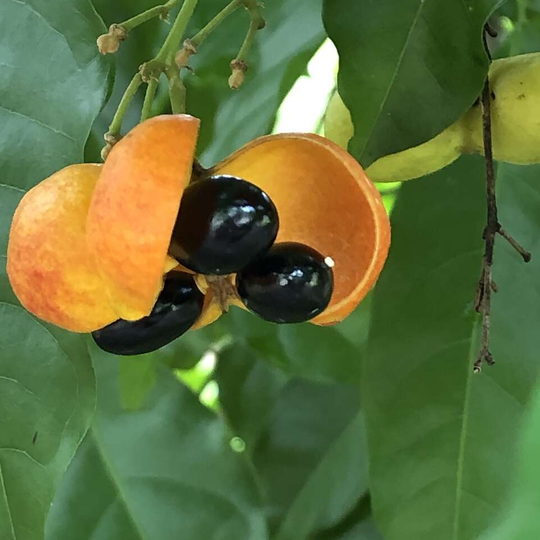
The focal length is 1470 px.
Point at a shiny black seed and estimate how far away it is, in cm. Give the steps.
Location: (157, 322)
Edges: (105, 351), (198, 291)
Apparent size = √((198 - 105)² + (351 - 291)²) = 111 px
Real size ≈ 1.4 cm
Distance from the camera = focal length · real size / apparent size = 1470 · 1.4 / 111 = 18.5 cm
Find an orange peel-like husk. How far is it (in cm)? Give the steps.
Location: (140, 208)
Edges: (117, 314), (161, 116)
Apparent size = √((161 - 117)² + (314 - 116)²) = 203 px
Real size ≈ 2.3 cm
Distance from the camera = focal length · real size / apparent size = 1470 · 2.3 / 203 = 16.7 cm
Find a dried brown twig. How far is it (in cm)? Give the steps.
Location: (490, 234)
Edges: (479, 372), (490, 30)
Apparent size = √((490 - 479)² + (372 - 30)²) = 342 px
Real size ≈ 4.8 cm
Distance from the camera = focal length · real size / apparent size = 1470 · 4.8 / 342 = 20.6 cm
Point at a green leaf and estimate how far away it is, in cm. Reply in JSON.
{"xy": [440, 351], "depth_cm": 24.2}
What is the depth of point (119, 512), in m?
0.279
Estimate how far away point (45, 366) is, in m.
0.201
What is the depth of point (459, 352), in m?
0.242
